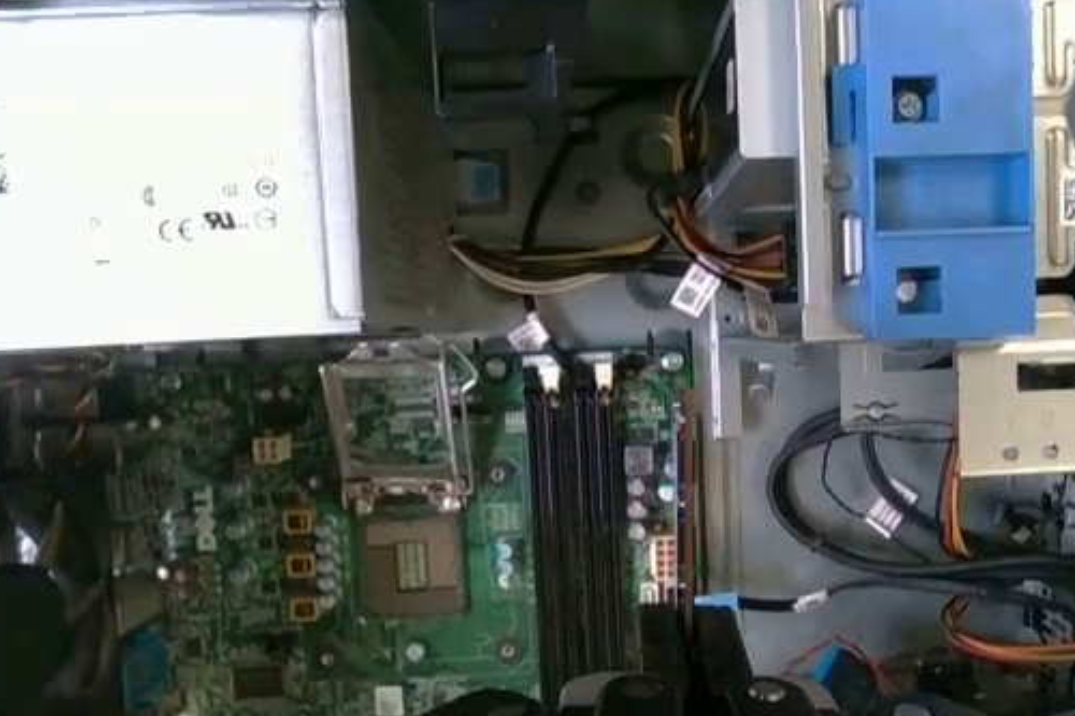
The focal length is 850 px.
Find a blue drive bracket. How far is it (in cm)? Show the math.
Location: (934, 97)
Edges: (839, 159), (1031, 156)
Apparent size = √((1031 - 839)² + (159 - 156)²) = 192 px
Physical size ≈ 4.4 cm
Distance from the camera = focal length · physical size / apparent size = 850 · 4.4 / 192 = 19.5 cm
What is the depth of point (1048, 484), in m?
0.36
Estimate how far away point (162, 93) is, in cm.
19.7
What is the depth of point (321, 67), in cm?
19.8
